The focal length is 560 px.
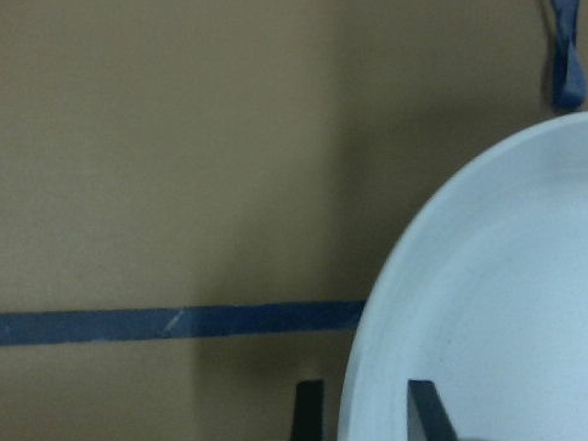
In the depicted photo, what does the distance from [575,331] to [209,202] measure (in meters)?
0.143

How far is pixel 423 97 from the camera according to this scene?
205 mm

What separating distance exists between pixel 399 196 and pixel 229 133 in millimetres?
66

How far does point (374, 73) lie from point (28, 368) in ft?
0.504

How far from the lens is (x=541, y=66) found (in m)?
0.213

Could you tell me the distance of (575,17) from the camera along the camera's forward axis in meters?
0.211

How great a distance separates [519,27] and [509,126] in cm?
3.8

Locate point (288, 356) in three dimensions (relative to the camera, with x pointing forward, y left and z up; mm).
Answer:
(200, 2, -48)

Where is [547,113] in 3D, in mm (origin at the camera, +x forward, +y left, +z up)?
(214, -99, 42)

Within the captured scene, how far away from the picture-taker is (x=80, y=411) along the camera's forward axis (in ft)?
0.622

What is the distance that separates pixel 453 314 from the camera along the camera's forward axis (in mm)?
197

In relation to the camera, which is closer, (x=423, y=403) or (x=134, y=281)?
(x=423, y=403)

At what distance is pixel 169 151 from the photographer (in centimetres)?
19.1

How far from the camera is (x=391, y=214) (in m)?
0.205

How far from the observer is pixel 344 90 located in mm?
200

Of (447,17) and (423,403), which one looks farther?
(447,17)

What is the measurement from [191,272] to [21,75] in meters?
0.083

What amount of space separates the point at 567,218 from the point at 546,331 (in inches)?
1.68

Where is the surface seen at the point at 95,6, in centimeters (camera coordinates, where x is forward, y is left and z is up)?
(18.6, 6.5, 7.0)

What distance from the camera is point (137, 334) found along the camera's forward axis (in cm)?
19.0

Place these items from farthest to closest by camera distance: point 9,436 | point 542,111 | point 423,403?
1. point 542,111
2. point 9,436
3. point 423,403

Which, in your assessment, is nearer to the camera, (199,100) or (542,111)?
(199,100)

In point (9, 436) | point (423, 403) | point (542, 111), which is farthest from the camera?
point (542, 111)
